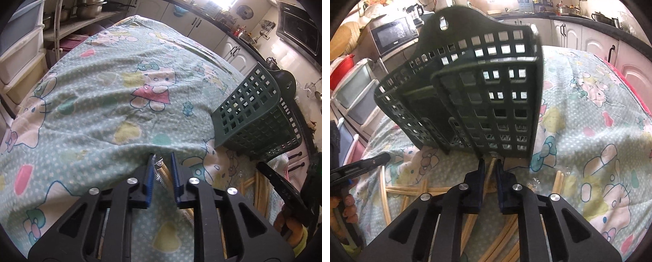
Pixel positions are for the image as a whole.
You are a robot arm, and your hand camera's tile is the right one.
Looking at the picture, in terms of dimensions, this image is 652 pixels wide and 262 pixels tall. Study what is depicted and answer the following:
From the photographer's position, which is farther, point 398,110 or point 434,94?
point 398,110

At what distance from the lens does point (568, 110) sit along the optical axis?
6.08 inches

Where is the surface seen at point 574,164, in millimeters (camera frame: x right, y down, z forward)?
(91, 34, 106)

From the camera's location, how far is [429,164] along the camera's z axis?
152mm

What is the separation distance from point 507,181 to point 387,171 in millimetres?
216

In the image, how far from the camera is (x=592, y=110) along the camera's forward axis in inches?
5.72

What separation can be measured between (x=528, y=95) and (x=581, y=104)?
0.519ft

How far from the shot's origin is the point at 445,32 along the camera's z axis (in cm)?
9.5

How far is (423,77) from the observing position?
105 mm

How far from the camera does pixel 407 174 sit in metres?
0.149

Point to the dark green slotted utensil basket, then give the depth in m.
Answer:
(470, 90), 0.071 m

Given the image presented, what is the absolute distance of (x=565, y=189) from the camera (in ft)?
0.321

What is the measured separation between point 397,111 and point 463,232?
0.147m

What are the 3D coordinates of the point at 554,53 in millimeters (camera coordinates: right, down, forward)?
(213, -262, 307)

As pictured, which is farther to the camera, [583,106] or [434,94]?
[583,106]

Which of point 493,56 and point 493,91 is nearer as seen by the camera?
point 493,91

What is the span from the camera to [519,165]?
12.8cm

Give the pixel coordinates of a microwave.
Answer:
(394, 36)

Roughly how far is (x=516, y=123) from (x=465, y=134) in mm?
49
